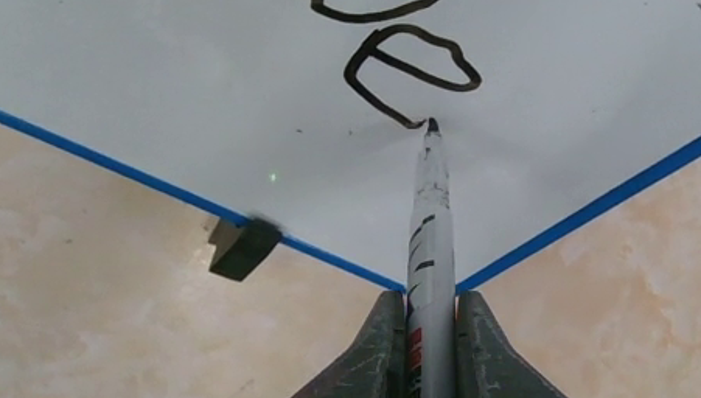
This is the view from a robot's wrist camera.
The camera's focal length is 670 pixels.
Measured from the camera, the point at (277, 14) is 6.4 in away.
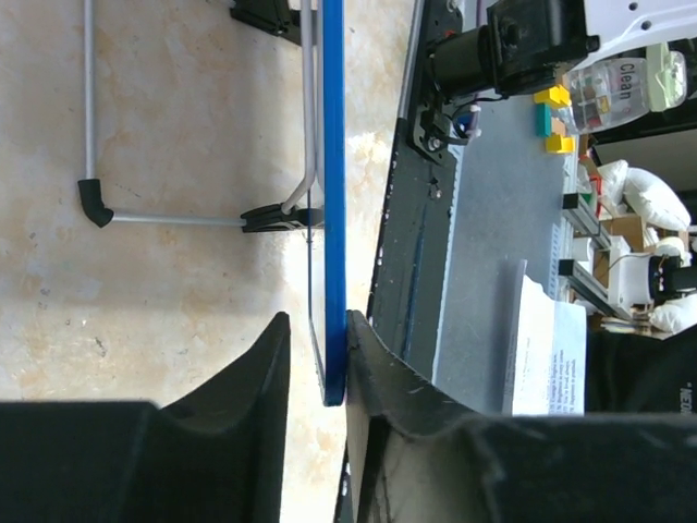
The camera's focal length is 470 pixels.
Measured from the camera, the point at (233, 155) is 12.4 in away.
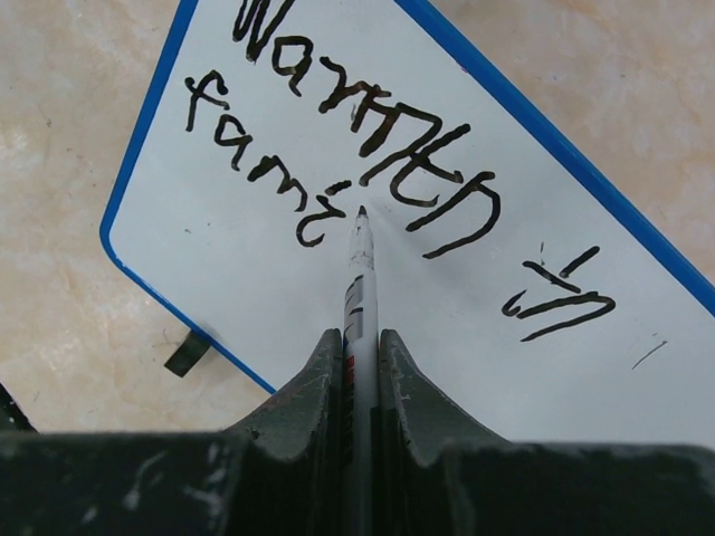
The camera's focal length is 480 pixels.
Measured from the camera, the point at (255, 477) is 1.3 in away.
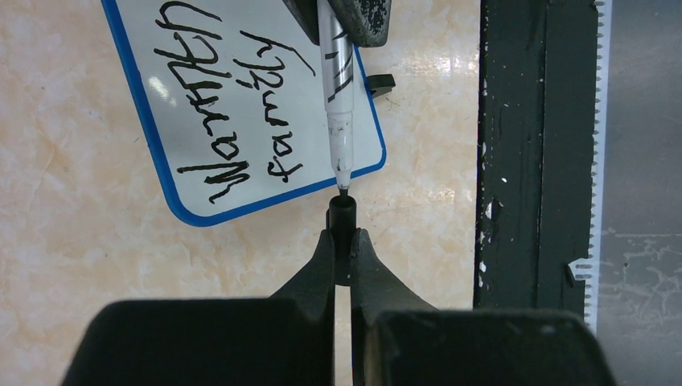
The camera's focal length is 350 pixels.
Measured from the camera, the point at (453, 278) is 14.7 in away.
